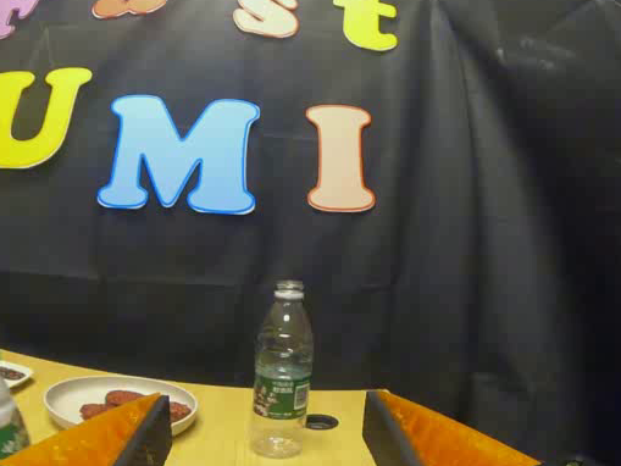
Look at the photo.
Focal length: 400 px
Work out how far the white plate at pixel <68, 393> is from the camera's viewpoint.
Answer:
Depth: 39.9cm.
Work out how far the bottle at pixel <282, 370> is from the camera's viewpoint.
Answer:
Depth: 36.1cm.
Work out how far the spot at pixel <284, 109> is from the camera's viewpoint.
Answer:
Depth: 86.4cm.
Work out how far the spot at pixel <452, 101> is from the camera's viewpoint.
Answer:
Depth: 86.2cm.
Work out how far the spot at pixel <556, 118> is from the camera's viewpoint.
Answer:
Depth: 55.4cm.
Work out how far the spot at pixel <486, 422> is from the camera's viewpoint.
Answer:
Depth: 60.3cm.
